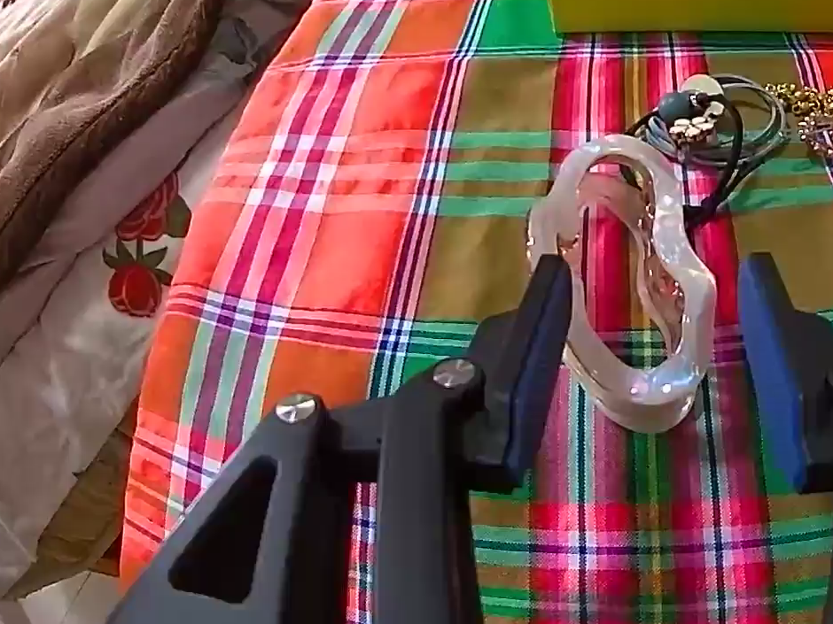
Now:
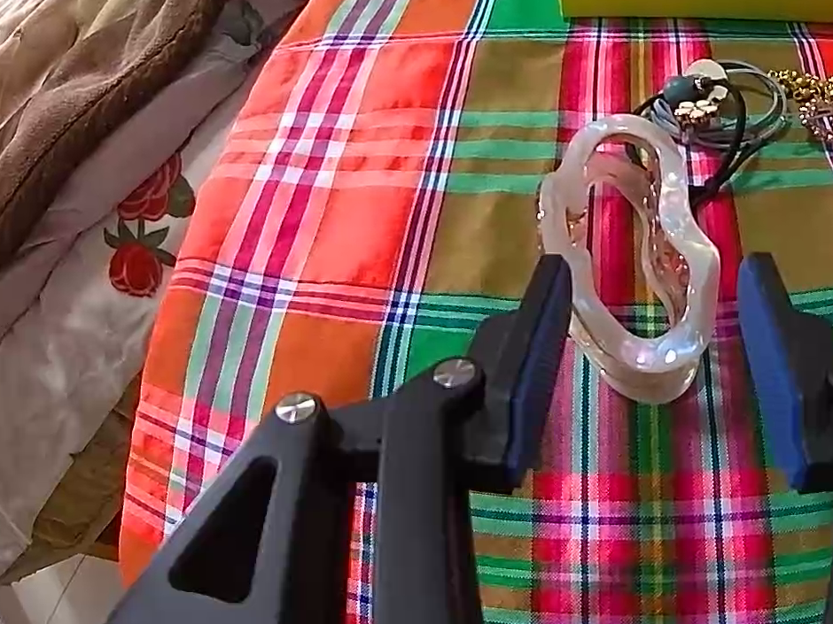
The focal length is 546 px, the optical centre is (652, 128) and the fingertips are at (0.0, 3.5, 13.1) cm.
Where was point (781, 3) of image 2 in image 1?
[778, 13]
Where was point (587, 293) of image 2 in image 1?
[580, 322]
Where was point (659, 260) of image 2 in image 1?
[655, 285]
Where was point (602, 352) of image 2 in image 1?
[596, 383]
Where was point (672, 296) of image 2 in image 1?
[668, 322]
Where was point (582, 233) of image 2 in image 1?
[575, 259]
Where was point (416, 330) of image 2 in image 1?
[408, 358]
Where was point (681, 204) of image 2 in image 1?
[677, 228]
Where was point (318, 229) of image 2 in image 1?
[310, 255]
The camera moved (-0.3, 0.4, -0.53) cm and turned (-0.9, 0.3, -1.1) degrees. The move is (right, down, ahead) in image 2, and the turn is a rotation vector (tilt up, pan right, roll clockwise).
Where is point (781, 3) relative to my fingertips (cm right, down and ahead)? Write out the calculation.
Same point in image 1: (778, 13)
Lens distortion: small
Corrected for the turn = (778, 13) rotated by (0.9, -0.3, 1.1) degrees = (778, 7)
Disparity in y = 7 − 3 = 4 px, too small to triangulate
Depth by eye ≈ 25.8 cm
Right of the camera ≈ 6.3 cm
Down from the camera ≈ -6.1 cm
From the fingertips = (right, down, depth) − fingertips = (6.3, -6.1, 25.8) − (0.0, 3.5, 13.1) = (6.3, -9.6, 12.7) cm
Between the fingers? no
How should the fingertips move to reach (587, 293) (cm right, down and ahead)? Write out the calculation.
Same point in image 1: (580, 322)
Lens distortion: too large to triangulate
Depth by eye ≈ 13.8 cm
Right of the camera = (x − centre x) × depth ÷ focal length = (587 − 652) × 13.8 ÷ 546 = -1.6 cm
Down from the camera = (y − centre y) × depth ÷ focal length = (293 − 128) × 13.8 ÷ 546 = 4.2 cm
From the fingertips = (right, down, depth) − fingertips = (-1.6, 4.2, 13.8) − (0.0, 3.5, 13.1) = (-1.6, 0.7, 0.7) cm
Between the fingers? maybe
